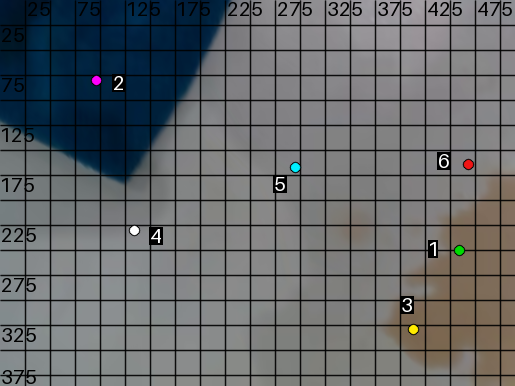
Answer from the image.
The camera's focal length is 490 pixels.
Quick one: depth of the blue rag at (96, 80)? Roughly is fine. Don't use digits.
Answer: Twenty-two centimetres.
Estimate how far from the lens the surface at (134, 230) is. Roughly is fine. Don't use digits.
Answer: Twenty-two centimetres.
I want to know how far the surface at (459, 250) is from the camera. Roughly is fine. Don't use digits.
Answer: Twenty-one centimetres.
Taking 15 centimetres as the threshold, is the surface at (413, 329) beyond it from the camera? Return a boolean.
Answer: True
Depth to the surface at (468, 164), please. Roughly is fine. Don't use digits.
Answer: Twenty-one centimetres.
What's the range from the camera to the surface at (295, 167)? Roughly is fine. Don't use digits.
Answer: Twenty-two centimetres.
